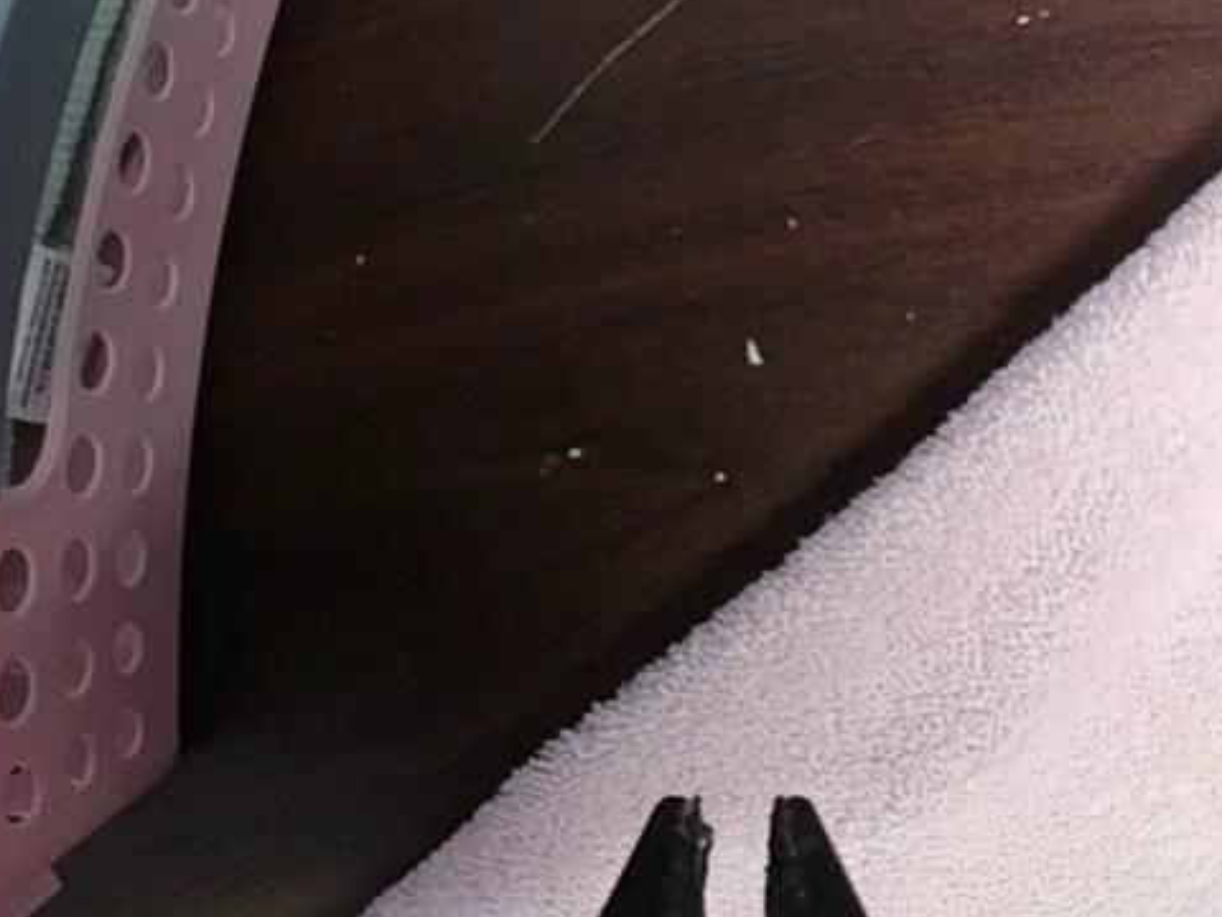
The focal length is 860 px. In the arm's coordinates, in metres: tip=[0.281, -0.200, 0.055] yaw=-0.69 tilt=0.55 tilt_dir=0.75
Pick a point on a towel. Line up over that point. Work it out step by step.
Towel: at (1118, 678)
Spot straight below the gripper: (710, 737)
Offset right in the picture ≈ 0.078 m
Offset up in the picture ≈ 0.006 m
Picture right, in the arm's axes = (cos(yaw), sin(yaw)) = (cos(-0.69), sin(-0.69)) = (0.771, -0.637)
Picture up, in the arm's axes = (-sin(yaw), cos(yaw)) = (0.637, 0.771)
Move = offset right · picture right + offset up · picture up = 0.078 · (0.771, -0.637) + 0.006 · (0.637, 0.771) = (0.064, -0.045) m
Goal = tip + move = (0.281, -0.200) + (0.064, -0.045) = (0.345, -0.245) m
Length of the move = √(0.064² + (-0.045)²) = 0.078 m
Lined up already (within 0.02 m)? 0.078 ≥ 0.02, so no
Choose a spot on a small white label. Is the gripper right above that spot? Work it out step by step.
Small white label: at (49, 266)
Spot straight below the gripper: (710, 737)
Offset right in the picture ≈ -0.087 m
Offset up in the picture ≈ 0.067 m
Picture right, in the arm's axes = (cos(yaw), sin(yaw)) = (cos(-0.69), sin(-0.69)) = (0.771, -0.637)
Picture up, in the arm's axes = (-sin(yaw), cos(yaw)) = (0.637, 0.771)
Move = offset right · picture right + offset up · picture up = -0.087 · (0.771, -0.637) + 0.067 · (0.637, 0.771) = (-0.024, 0.107) m
Goal = tip + move = (0.281, -0.200) + (-0.024, 0.107) = (0.257, -0.093) m
Length of the move = √((-0.024)² + 0.107²) = 0.110 m
Lined up (within 0.02 m)? 0.110 ≥ 0.02, so no
